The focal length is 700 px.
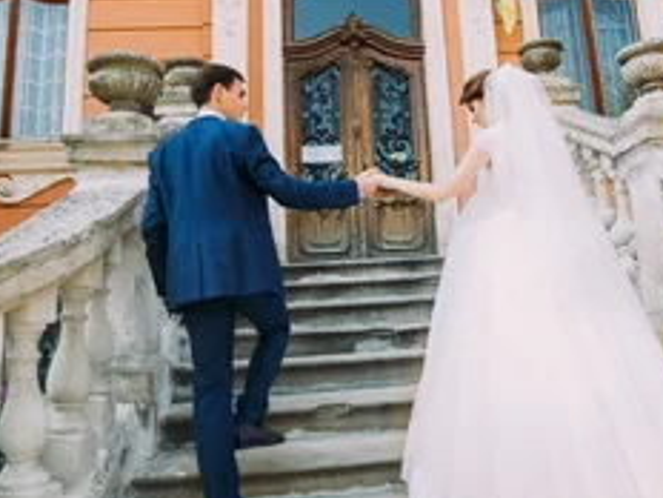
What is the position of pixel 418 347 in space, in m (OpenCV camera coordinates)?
(0.50, 0.52, 3.83)

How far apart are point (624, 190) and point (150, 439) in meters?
2.57

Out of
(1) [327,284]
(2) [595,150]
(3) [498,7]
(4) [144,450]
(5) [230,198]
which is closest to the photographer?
(5) [230,198]

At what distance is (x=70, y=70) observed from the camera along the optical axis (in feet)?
21.1

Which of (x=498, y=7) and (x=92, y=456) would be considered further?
(x=498, y=7)

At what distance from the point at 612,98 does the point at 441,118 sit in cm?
185

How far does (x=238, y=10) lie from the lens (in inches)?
241

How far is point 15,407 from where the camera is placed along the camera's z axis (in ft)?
7.81

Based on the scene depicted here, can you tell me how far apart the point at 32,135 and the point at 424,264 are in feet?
12.2

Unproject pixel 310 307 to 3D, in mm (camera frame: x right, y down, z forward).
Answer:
(-99, 340, 4375)

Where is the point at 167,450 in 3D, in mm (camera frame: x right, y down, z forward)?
(-669, 841, 3175)

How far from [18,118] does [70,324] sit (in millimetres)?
4601

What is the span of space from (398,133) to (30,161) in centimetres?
312

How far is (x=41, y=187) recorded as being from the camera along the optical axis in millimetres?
6238

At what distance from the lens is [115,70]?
3.32 metres

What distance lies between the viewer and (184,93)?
13.0ft

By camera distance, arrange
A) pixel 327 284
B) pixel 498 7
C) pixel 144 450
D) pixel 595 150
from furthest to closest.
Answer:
pixel 498 7 > pixel 327 284 > pixel 595 150 > pixel 144 450

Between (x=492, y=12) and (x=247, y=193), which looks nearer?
(x=247, y=193)

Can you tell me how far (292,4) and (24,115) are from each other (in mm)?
2600

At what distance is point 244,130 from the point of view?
2610 millimetres

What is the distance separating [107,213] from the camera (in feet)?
9.36

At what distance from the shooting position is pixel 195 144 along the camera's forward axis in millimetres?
2586

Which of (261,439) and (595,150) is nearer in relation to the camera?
(261,439)
